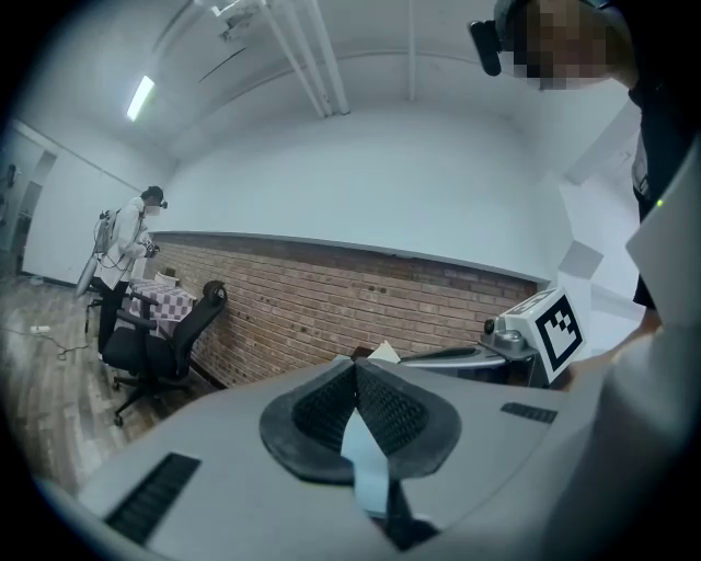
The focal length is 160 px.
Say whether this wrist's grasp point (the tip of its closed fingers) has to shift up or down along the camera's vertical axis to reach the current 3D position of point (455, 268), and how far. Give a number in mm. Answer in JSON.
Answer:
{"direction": "up", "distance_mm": 108}

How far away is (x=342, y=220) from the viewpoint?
987 mm

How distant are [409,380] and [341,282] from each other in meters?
0.99

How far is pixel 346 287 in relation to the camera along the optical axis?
104.5 cm

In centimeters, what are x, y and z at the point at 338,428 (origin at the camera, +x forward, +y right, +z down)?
(7.7, -0.7, 8.9)

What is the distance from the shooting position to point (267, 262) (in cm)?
121.2

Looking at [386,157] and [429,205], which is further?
[386,157]

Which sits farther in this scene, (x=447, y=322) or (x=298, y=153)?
(x=298, y=153)

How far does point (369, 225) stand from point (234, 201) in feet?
4.25

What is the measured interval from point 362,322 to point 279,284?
65.2 cm

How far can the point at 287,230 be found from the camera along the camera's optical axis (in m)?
1.06

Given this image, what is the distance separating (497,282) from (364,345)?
93.7 cm

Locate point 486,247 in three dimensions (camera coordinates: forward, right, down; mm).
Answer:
(777, 767, -174)

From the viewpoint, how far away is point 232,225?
121.0 cm

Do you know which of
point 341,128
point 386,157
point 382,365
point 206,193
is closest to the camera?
point 382,365

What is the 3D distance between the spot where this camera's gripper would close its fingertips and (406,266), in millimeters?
949

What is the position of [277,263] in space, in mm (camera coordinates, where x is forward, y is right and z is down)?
(1189, -560, -108)

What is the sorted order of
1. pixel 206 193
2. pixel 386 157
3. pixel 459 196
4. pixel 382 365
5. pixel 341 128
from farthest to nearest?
pixel 206 193 > pixel 341 128 > pixel 386 157 > pixel 459 196 > pixel 382 365

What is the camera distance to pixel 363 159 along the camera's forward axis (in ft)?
3.44

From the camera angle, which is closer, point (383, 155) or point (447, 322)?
point (447, 322)

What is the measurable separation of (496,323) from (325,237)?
37.32 inches

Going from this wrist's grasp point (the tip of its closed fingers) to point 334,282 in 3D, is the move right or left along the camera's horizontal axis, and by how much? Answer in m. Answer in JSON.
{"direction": "left", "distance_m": 0.118}

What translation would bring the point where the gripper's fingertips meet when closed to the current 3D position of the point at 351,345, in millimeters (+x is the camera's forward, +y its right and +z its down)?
(861, -11, 364)

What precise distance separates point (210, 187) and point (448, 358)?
2.46 metres

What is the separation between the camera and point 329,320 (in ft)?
3.38

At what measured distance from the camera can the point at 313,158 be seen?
114.9 centimetres

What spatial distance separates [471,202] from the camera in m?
0.84
